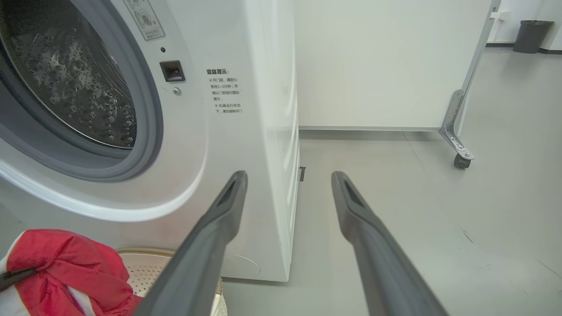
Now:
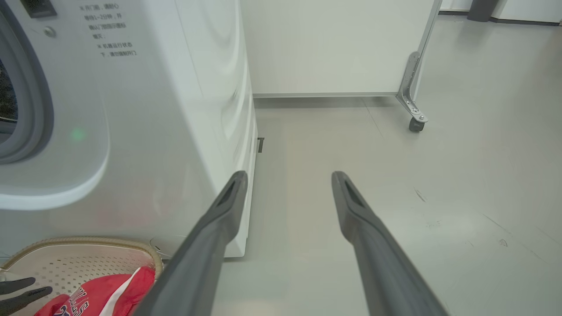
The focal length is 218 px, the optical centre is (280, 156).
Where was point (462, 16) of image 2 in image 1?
[508, 47]
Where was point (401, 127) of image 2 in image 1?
[446, 163]
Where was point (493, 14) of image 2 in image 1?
[542, 45]
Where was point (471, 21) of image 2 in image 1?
[518, 53]
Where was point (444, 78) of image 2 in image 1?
[491, 113]
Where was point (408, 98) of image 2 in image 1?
[452, 134]
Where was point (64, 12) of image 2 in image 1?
[192, 79]
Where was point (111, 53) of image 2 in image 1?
[224, 110]
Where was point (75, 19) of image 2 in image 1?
[203, 87]
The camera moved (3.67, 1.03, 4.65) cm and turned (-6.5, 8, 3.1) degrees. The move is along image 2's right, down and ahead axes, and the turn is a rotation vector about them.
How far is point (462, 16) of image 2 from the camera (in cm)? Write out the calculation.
Same point in image 1: (508, 47)
Lens distortion: too large to triangulate
Depth by eye ≈ 228.5 cm
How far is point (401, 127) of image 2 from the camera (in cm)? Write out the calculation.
Same point in image 1: (446, 163)
Lens distortion: small
Without the rotation = (446, 163) rotated by (6.5, -8, -3.1) degrees = (402, 131)
Disparity in y = 131 - 127 = 4 px, too small to triangulate
Depth by eye ≈ 78.7 cm
